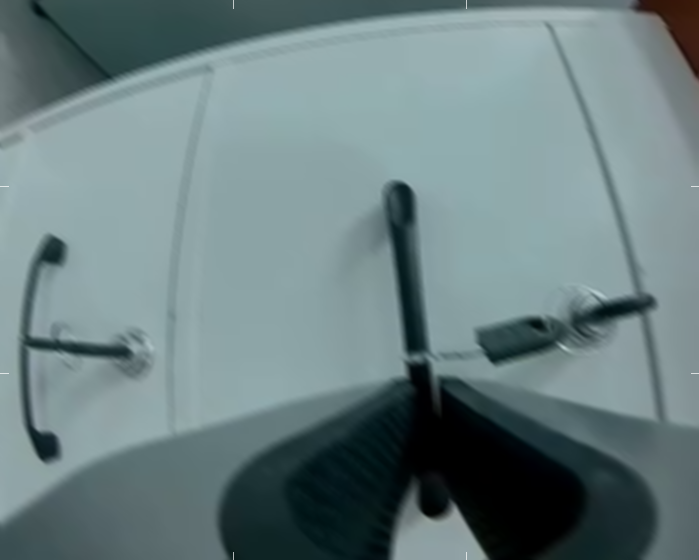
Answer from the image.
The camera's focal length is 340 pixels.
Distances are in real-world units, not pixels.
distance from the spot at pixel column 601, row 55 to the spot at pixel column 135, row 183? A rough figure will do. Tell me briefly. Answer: That's roughly 25 cm.
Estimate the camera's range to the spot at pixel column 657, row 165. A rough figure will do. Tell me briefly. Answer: The depth is 10 cm.
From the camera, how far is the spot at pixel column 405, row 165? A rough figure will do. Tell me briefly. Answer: About 13 cm.
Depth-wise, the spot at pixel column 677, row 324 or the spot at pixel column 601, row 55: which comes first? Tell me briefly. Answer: Going with the spot at pixel column 677, row 324.
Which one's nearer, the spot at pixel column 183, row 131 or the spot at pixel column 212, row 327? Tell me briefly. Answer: The spot at pixel column 212, row 327 is closest.
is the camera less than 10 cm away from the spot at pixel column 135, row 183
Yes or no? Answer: No.
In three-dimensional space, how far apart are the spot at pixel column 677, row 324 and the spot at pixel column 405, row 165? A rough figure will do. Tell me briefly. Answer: They're about 13 cm apart.
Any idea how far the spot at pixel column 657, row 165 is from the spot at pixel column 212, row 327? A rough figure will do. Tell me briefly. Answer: Just about 20 cm.
